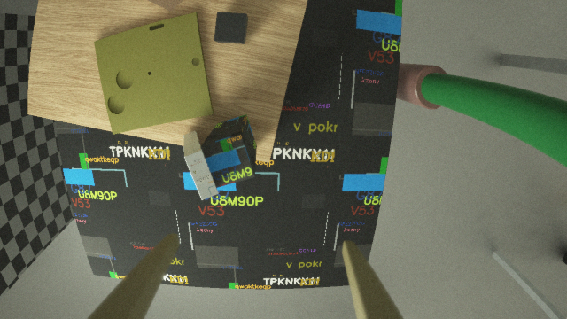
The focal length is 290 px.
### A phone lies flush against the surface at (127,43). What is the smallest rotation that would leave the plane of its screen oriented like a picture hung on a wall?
90 deg

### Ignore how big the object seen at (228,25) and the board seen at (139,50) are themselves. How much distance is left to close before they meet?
3.0 cm

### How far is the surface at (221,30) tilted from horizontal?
0 deg

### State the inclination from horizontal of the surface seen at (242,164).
0 deg

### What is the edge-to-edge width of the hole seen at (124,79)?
3.9 cm

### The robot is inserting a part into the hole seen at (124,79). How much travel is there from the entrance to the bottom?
0.6 cm

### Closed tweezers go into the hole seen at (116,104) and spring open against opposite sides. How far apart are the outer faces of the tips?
4.0 cm

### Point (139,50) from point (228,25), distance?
17.8 cm

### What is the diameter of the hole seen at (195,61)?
1.5 cm

